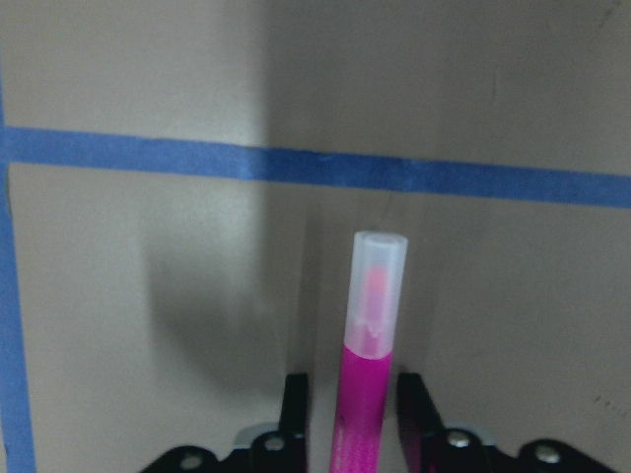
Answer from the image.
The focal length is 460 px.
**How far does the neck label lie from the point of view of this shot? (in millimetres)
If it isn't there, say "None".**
None

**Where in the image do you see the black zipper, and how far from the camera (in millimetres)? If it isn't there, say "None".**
None

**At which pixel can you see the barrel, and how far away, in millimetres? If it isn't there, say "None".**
(368, 394), 145 millimeters

